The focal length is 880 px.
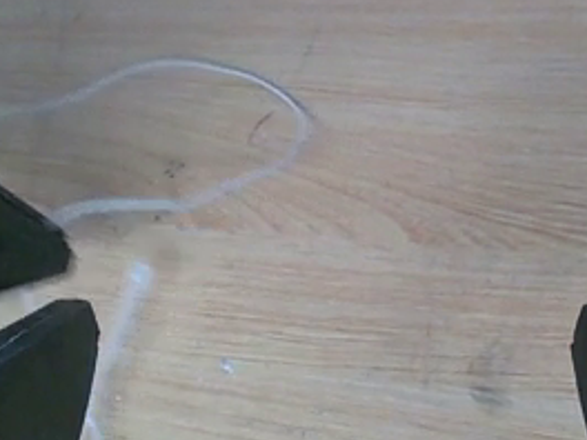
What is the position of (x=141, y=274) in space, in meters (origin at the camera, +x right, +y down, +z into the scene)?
(-0.063, 0.023, 0.374)

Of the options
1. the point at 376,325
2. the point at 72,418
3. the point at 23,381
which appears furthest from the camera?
the point at 376,325

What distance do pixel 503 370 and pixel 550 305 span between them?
3.0 cm

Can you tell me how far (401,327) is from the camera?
0.33 metres

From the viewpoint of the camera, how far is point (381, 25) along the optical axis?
0.38m

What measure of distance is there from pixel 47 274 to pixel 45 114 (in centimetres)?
11.4

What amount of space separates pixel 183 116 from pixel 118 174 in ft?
0.13

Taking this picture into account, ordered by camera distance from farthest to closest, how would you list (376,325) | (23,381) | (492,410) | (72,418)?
(376,325), (492,410), (72,418), (23,381)

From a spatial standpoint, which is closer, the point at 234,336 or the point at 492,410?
the point at 492,410

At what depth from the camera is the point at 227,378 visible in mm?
347

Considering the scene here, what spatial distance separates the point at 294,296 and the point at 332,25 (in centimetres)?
12.3

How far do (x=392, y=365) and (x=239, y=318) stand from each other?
0.216ft

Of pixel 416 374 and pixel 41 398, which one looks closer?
pixel 41 398

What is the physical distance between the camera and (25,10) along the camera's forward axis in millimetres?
442

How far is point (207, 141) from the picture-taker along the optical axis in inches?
15.18

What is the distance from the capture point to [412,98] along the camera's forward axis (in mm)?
363

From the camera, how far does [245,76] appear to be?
15.38 inches

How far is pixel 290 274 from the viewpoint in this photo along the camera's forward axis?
0.35m

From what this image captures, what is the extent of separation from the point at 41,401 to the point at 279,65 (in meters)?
0.28

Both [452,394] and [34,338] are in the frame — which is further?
[452,394]

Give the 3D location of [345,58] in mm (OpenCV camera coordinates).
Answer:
(23, -70, 379)

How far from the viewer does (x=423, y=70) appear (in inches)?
14.39

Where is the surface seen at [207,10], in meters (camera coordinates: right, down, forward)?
(-0.039, -0.098, 0.409)
